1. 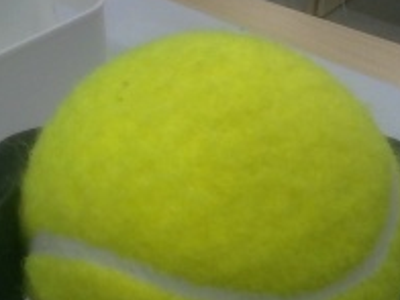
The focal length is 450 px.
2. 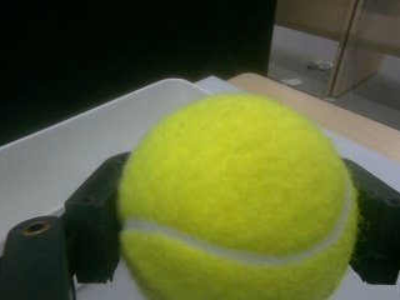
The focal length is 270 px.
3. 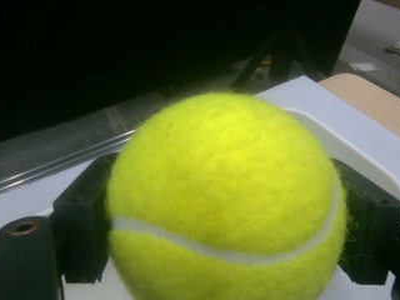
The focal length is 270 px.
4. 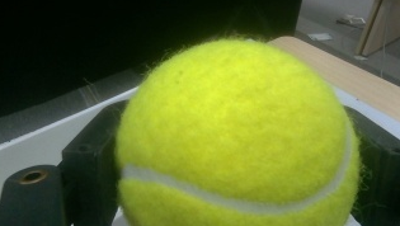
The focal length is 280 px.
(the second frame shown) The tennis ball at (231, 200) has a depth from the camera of 4.9cm.
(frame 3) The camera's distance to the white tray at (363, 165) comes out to 16.6cm.
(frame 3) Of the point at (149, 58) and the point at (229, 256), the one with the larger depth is the point at (149, 58).
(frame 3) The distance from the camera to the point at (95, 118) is 129.2cm.
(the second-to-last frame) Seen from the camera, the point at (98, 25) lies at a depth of 90.9cm.
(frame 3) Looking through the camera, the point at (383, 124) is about 35.5cm away.
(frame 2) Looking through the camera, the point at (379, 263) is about 7.4cm away.
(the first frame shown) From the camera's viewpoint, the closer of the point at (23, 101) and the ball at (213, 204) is the ball at (213, 204).
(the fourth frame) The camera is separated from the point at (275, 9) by 133.6cm.
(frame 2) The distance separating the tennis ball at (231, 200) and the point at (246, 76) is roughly 53.0cm.
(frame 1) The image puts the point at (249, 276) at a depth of 4.9cm.
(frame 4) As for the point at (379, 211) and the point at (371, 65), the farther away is the point at (371, 65).
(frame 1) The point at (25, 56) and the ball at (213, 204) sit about 20.4cm from each other.
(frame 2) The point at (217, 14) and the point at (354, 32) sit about 72.7cm from each other.
